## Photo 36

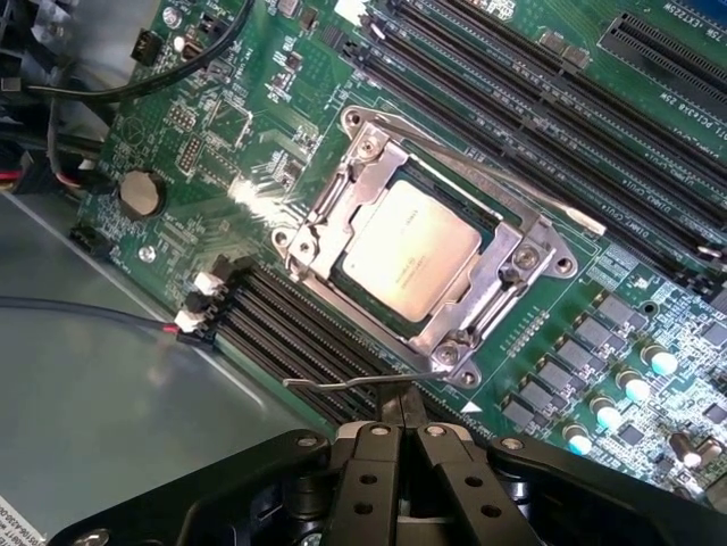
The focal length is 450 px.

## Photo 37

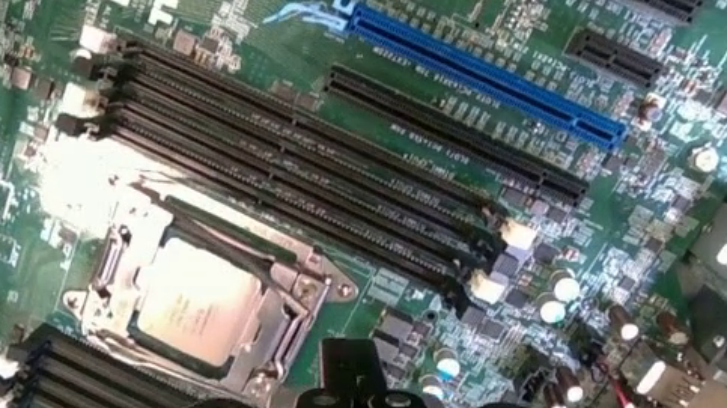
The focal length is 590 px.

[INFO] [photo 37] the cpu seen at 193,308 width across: 42 mm
